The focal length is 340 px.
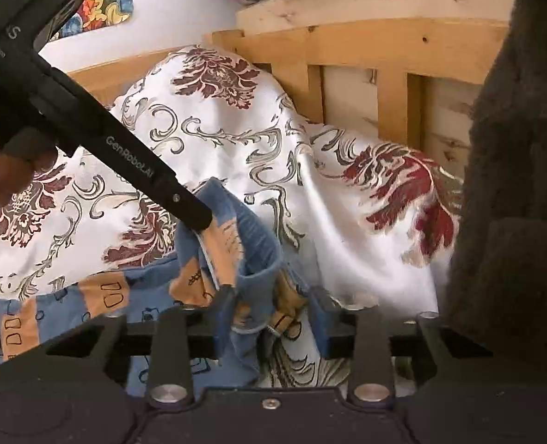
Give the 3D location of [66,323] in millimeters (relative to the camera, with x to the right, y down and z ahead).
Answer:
(-168, 84, 237)

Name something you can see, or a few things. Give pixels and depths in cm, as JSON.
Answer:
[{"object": "blue-and-orange patterned pants", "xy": [36, 317], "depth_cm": 23.8}]

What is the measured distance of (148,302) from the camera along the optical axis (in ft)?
0.81

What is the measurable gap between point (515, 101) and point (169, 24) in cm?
77.4

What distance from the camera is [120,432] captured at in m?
0.04

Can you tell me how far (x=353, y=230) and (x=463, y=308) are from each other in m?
0.08

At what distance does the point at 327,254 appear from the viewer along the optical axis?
0.17 m

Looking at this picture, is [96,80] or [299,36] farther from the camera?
[96,80]

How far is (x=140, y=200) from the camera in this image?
1.199 feet

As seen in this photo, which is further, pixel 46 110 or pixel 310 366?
pixel 310 366

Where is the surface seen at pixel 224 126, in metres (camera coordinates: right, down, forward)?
(-0.064, -0.127, 0.444)

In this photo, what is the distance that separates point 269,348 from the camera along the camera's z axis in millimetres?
185

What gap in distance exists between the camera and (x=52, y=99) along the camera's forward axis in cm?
11.9

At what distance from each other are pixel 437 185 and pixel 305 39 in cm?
35.6

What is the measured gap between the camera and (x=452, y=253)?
0.14 metres

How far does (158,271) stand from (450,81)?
314 mm

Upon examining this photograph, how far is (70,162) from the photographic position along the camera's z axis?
455mm
